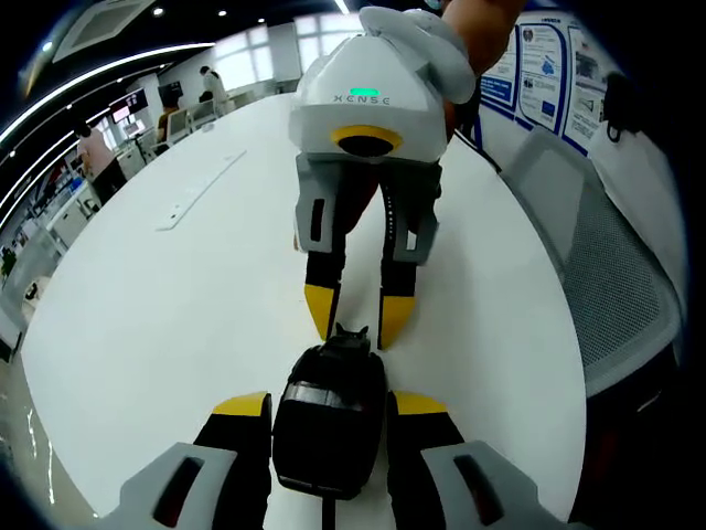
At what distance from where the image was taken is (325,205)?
0.14 metres

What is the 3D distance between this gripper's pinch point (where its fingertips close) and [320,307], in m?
0.07

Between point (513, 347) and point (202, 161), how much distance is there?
0.73 m

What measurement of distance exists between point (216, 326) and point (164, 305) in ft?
0.29

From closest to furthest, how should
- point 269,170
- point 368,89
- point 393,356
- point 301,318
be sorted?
1. point 368,89
2. point 393,356
3. point 301,318
4. point 269,170

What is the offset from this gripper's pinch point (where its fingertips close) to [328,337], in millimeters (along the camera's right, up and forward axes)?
(-12, 13, 65)

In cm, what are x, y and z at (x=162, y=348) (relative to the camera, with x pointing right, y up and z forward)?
(-18.3, -7.1, 18.4)

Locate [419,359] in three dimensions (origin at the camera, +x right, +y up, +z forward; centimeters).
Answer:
(6.4, -6.4, 17.3)

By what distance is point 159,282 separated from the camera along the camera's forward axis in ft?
0.79

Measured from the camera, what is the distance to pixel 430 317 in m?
0.20

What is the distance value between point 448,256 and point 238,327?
226 millimetres

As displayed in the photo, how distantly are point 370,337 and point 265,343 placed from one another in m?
0.09

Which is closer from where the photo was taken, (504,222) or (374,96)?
(374,96)

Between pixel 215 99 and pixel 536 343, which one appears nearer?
pixel 536 343

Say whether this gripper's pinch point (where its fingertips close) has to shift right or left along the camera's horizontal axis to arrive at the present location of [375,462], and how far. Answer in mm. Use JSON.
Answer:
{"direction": "right", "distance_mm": 22}

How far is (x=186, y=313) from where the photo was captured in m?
0.21

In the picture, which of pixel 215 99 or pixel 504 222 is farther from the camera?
pixel 215 99

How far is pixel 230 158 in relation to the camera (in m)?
0.47

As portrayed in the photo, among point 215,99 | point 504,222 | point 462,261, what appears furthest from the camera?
point 215,99

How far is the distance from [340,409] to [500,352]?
0.17 m

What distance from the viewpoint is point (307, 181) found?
139mm

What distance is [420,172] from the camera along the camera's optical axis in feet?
0.41

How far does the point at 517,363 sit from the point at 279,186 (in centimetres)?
39.3

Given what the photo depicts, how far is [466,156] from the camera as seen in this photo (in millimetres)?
420

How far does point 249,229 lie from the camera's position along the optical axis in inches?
11.16

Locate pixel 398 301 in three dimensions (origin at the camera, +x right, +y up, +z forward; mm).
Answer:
(40, -15, 156)

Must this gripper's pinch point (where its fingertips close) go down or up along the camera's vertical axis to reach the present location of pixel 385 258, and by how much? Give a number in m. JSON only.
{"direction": "up", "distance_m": 0.072}
